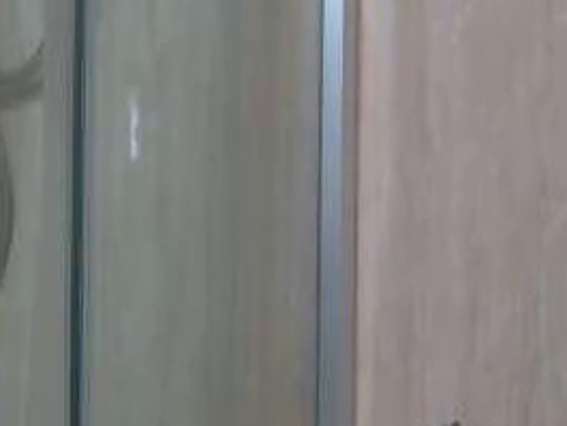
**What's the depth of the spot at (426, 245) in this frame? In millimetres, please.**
approximately 697 millimetres

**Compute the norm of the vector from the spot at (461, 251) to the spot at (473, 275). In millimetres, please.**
approximately 22 millimetres

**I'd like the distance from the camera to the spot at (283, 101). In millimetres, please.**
approximately 743 millimetres

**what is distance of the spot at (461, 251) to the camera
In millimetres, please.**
approximately 683 millimetres

